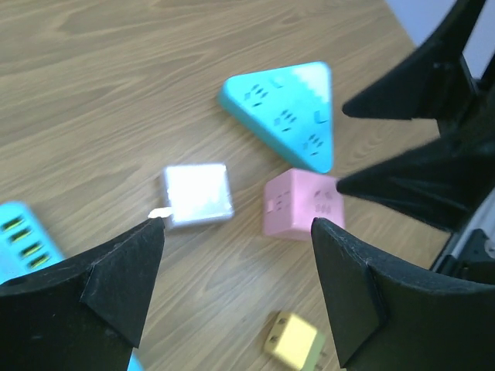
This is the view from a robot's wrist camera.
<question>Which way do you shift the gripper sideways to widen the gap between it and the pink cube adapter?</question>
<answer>Left</answer>
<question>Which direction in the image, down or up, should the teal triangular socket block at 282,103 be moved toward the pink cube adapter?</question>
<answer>Down</answer>
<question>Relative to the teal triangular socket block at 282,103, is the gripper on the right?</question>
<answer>No</answer>
